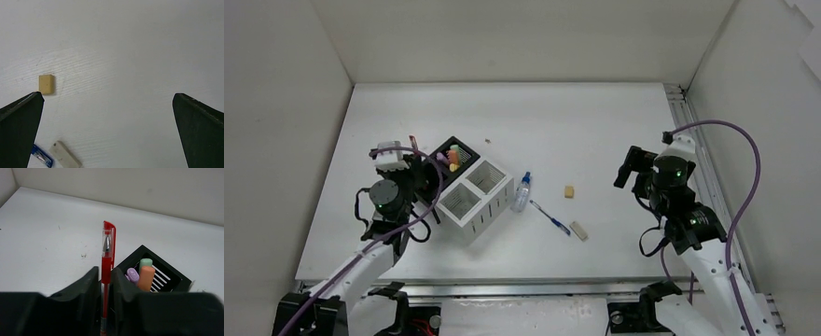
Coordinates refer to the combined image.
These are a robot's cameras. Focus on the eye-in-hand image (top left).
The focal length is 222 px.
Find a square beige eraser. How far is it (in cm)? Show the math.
Position in the image: (46, 83)
Edges: (47, 74), (47, 95)
Apparent size = 95 - 74 = 21 px
Actual size ~ 3.5 cm
Depth = focal length * actual size / apparent size = 222 * 3.5 / 21 = 37.0 cm
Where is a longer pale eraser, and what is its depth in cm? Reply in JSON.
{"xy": [66, 157], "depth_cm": 33.6}
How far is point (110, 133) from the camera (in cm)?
34.1
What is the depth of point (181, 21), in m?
0.359
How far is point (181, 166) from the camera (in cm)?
31.1
